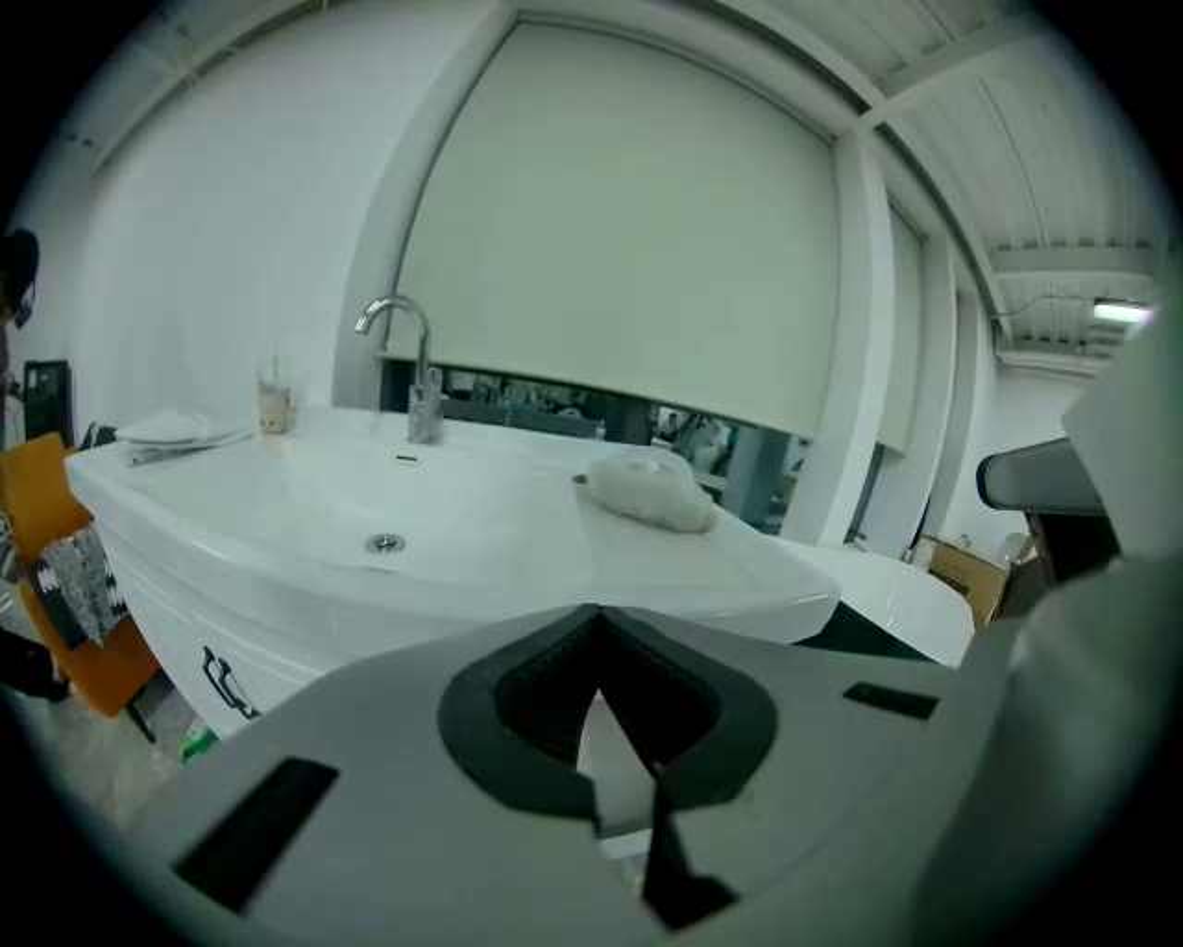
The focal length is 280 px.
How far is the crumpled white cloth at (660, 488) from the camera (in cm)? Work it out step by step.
True size ≈ 18.1 cm
Opposite edges: (588, 465), (717, 506)
Size in the image = √((717 − 588)² + (506 − 465)²) = 135 px
Distance from the camera = focal length × true size ÷ size in the image = 280 × 18.1 ÷ 135 = 37.5 cm
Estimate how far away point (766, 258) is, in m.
0.743
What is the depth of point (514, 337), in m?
0.698
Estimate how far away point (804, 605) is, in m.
0.180
